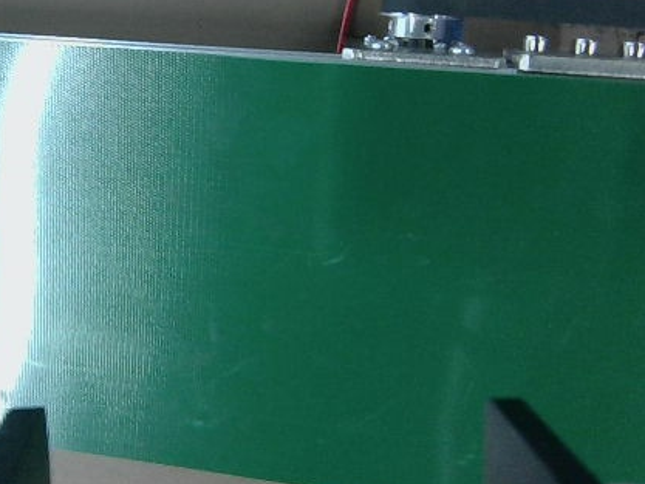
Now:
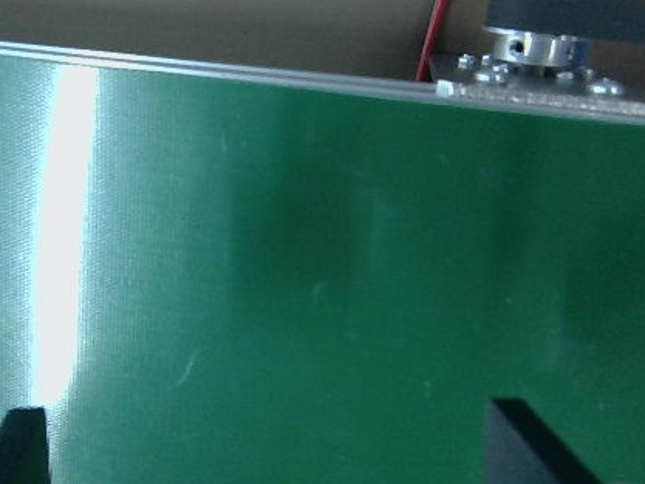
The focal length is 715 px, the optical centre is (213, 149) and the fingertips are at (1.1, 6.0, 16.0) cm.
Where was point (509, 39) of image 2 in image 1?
[398, 20]
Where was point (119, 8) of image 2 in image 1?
[95, 9]
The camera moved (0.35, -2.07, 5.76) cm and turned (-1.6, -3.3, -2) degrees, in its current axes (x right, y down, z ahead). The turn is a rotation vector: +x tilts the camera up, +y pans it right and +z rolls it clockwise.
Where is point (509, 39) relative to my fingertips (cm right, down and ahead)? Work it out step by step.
In image 1: (398, 20)
Lens distortion: small
Corrected for the turn = (398, 20) rotated by (1.6, 3.3, 2) degrees = (449, 4)
Disparity in x = 449 - 509 = -60 px
Pixels from centre = 449 - 213 = 236 px
Depth = (focal length * move right - pixels from centre * move ahead) / disparity = (715 * 0.35 - 236 * 5.76) / (-60) = (250.25 - 1359.36) / (-60) = -1109.11 / (-60) = 18.5 cm
Right of the camera = (x - centre x) * depth / focal length = (509 - 213) * 18.5 / 715 = 7.7 cm
Down from the camera = (y - centre y) * depth / focal length = (39 - 149) * 18.5 / 715 = -2.8 cm
From the fingertips = (right, down, depth) - fingertips = (7.7, -2.8, 18.5) - (1.1, 6.0, 16.0) = (6.6, -8.8, 2.5) cm
Between the fingers? no
